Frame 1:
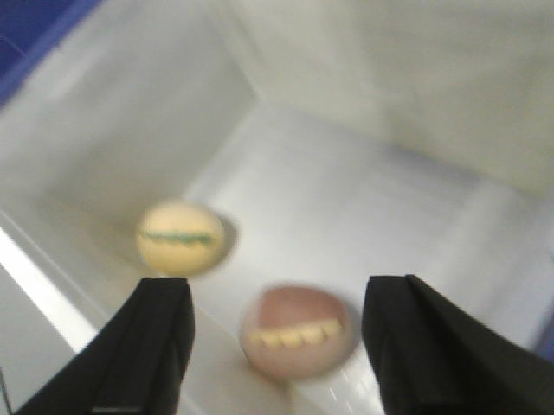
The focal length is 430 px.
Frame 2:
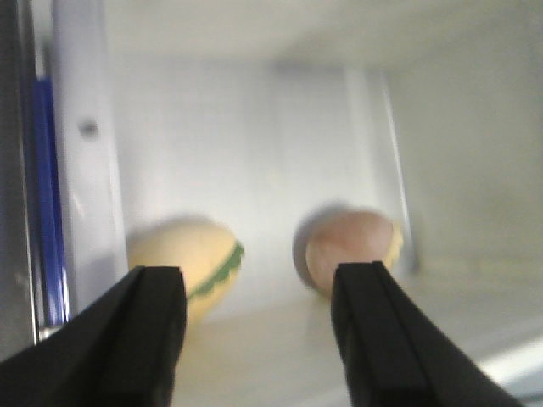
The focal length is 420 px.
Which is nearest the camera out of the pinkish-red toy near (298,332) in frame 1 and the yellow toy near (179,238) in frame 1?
The pinkish-red toy.

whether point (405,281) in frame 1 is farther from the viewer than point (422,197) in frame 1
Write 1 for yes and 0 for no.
0

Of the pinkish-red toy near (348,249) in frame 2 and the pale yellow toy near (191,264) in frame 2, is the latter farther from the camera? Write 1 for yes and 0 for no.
0

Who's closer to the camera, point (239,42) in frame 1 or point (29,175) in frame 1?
Point (29,175) in frame 1.

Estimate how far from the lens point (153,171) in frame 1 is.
About 48.4 cm.

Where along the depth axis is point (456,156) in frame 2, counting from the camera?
About 42.2 cm.

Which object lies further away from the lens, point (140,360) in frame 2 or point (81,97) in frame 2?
Point (81,97) in frame 2.

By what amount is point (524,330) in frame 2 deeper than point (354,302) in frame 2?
About 18.3 cm.

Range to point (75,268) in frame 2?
About 15.0 cm.

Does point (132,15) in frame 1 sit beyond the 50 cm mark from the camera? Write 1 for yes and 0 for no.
0

